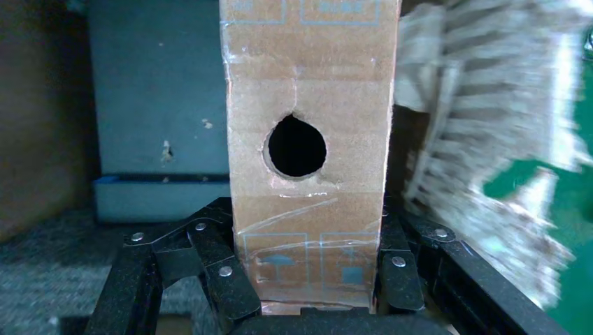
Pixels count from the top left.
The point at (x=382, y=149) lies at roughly 0.090 meters from the camera.
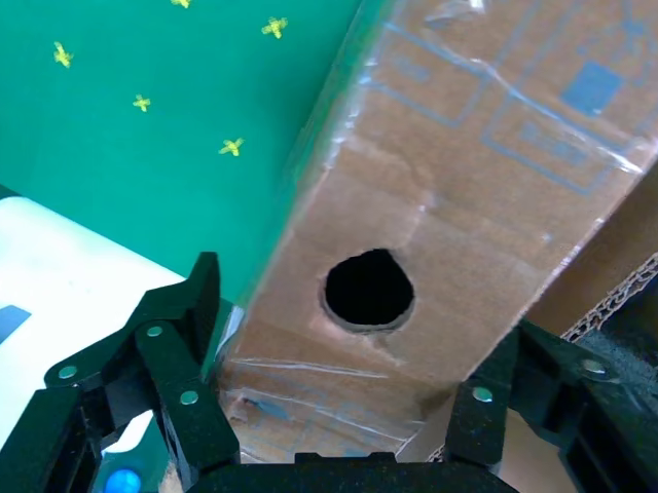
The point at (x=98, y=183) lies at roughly 0.362 meters from the camera.
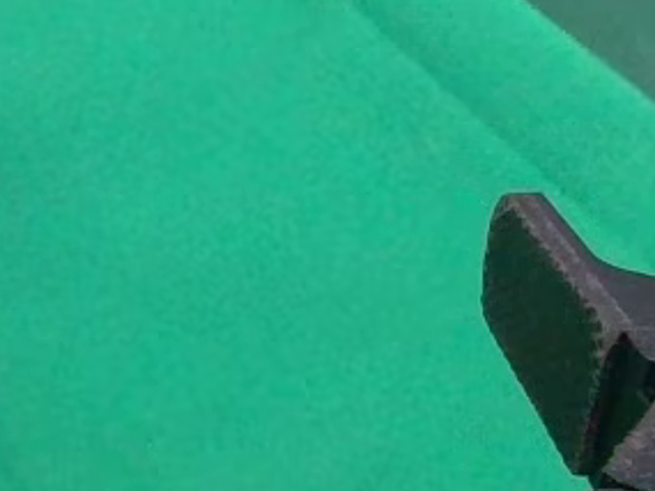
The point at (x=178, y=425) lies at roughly 0.510 meters from the camera.
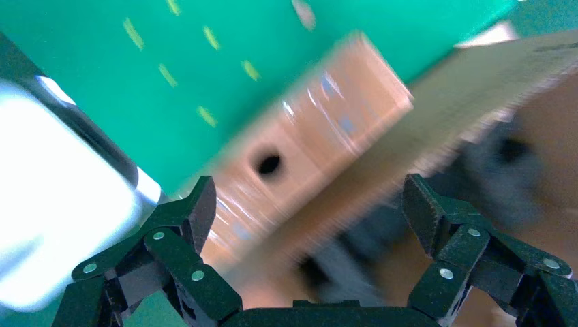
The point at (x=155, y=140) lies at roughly 0.434 meters from the camera.
